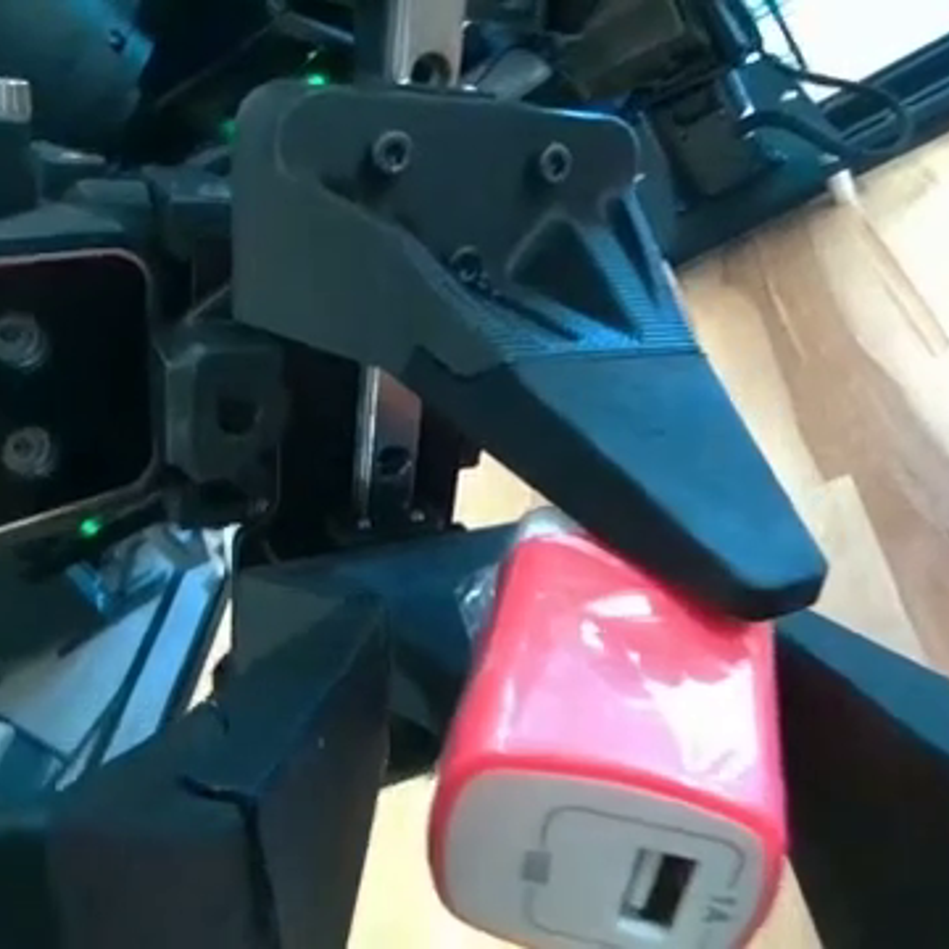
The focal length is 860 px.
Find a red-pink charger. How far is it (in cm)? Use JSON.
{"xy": [610, 813], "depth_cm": 7.1}
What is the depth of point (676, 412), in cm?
9.8
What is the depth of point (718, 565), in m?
0.082
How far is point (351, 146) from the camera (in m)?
0.104
